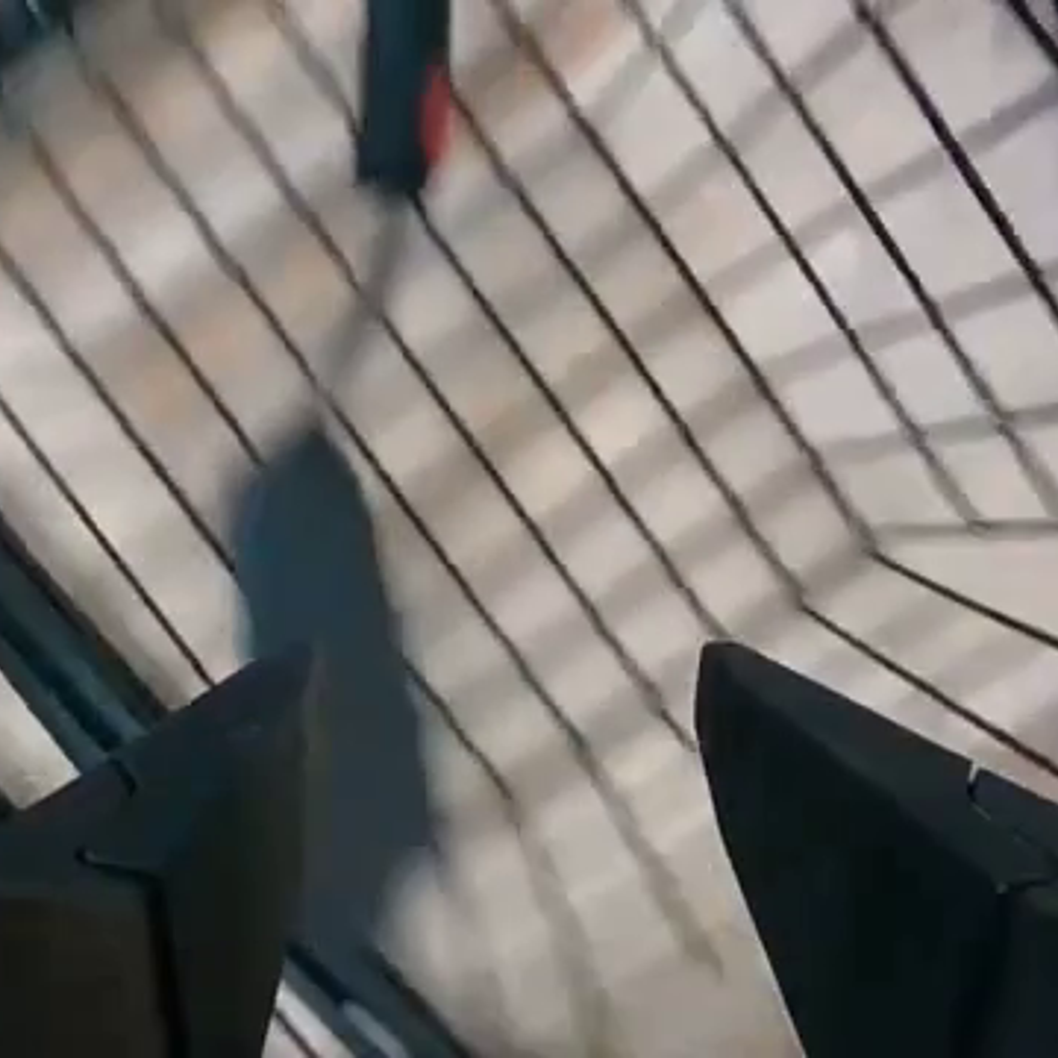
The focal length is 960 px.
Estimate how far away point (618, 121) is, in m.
0.27
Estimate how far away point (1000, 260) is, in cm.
26.9
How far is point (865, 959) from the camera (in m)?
0.07
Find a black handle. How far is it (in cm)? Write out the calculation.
Position in the image: (389, 171)
Opposite edges: (362, 98), (448, 98)
Apparent size = 448 - 362 = 86 px
Actual size: about 2.4 cm
Depth = focal length * actual size / apparent size = 960 * 2.4 / 86 = 26.8 cm
